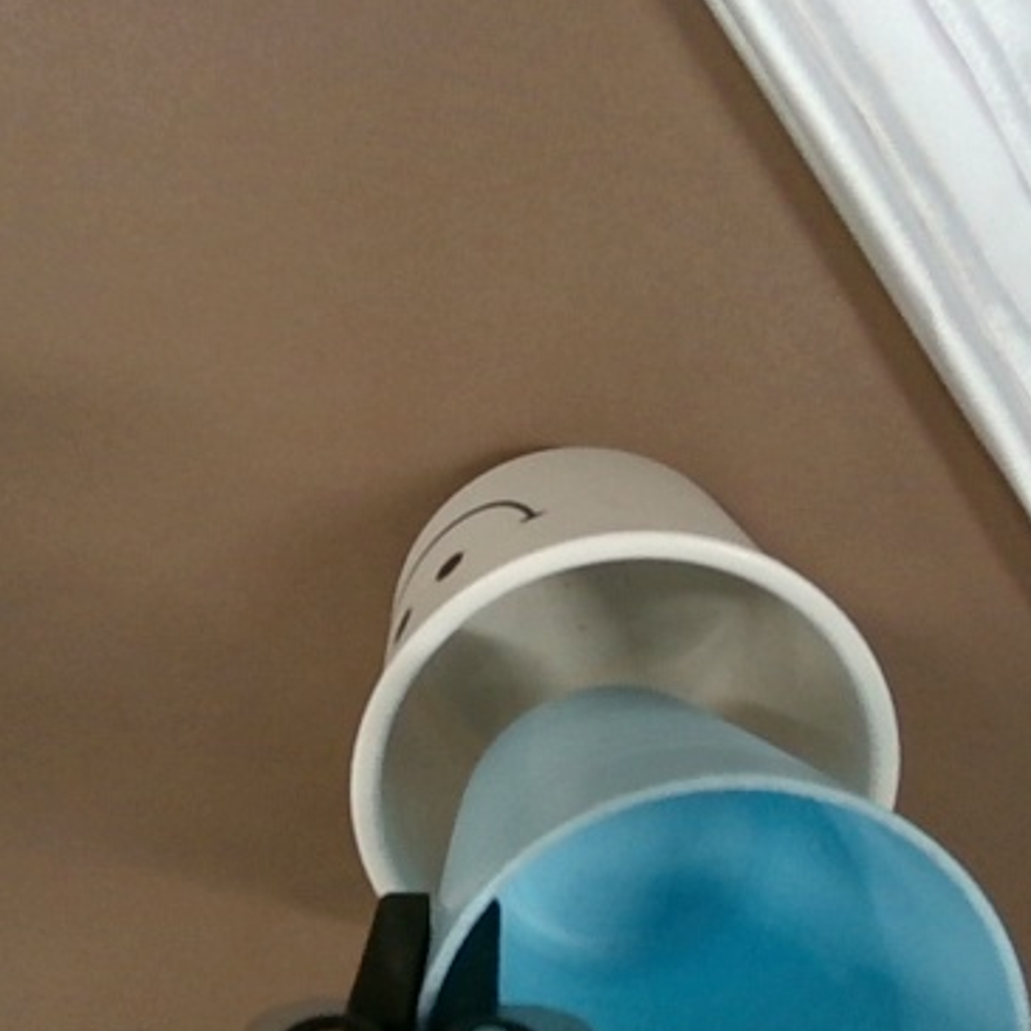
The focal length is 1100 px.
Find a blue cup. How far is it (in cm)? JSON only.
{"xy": [781, 973], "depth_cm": 18.9}
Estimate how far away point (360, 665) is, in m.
0.261
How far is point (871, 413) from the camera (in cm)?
25.0
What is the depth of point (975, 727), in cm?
26.8
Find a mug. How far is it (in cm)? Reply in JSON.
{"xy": [540, 608], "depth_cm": 25.2}
